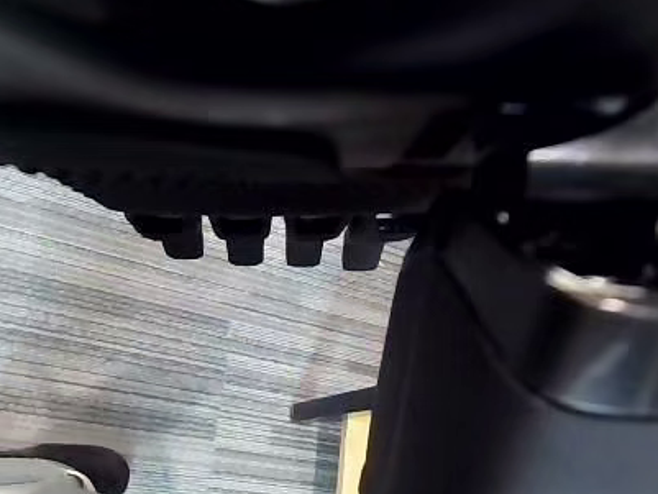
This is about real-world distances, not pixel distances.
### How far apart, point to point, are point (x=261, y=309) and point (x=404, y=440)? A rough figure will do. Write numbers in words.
Fifty-four centimetres

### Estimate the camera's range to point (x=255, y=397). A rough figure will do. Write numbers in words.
Fifty-five centimetres

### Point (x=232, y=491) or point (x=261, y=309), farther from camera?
Point (x=261, y=309)

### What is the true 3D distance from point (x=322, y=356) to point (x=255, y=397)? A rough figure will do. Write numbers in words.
Ten centimetres

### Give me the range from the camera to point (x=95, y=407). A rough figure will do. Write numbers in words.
Forty-seven centimetres

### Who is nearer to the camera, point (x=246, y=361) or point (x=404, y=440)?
Point (x=404, y=440)

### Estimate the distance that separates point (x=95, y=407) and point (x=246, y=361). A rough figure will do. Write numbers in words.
Seventeen centimetres

